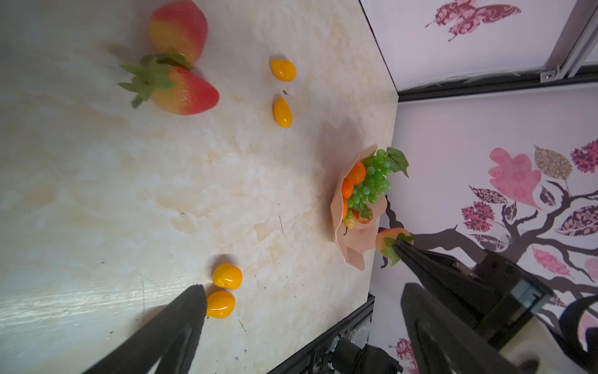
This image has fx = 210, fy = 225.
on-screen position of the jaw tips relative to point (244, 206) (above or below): Below
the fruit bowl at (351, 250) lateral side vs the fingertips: Right
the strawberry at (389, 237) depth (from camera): 23 cm
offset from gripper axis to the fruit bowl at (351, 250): 11 cm right and 26 cm down
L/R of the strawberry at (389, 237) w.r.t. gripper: Right
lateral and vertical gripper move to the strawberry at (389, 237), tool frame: 10 cm right and 7 cm down
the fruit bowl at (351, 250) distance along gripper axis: 29 cm
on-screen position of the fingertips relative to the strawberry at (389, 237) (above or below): Below
